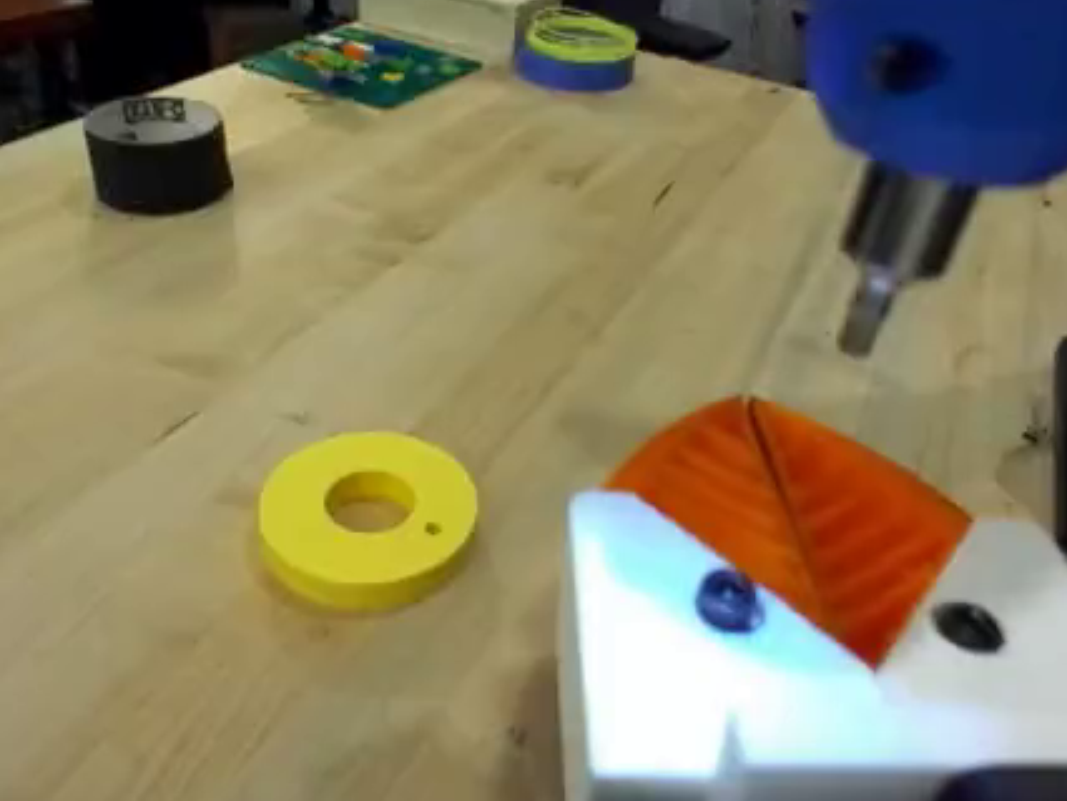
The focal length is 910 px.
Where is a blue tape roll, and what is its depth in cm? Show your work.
Position in the image: (548, 71)
Opposite edges: (514, 64), (632, 77)
Apparent size = √((632 − 514)² + (77 − 64)²) = 119 px
Real size ≈ 11.1 cm
Distance = focal length × real size ÷ apparent size = 910 × 11.1 ÷ 119 = 84.9 cm
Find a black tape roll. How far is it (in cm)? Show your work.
Position in the image: (159, 146)
Opposite edges: (91, 168), (224, 141)
Apparent size = √((224 − 91)² + (168 − 141)²) = 136 px
Real size ≈ 8.2 cm
Distance = focal length × real size ÷ apparent size = 910 × 8.2 ÷ 136 = 54.9 cm
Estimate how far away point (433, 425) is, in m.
0.438
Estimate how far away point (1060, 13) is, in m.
0.072
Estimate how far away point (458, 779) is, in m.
0.295
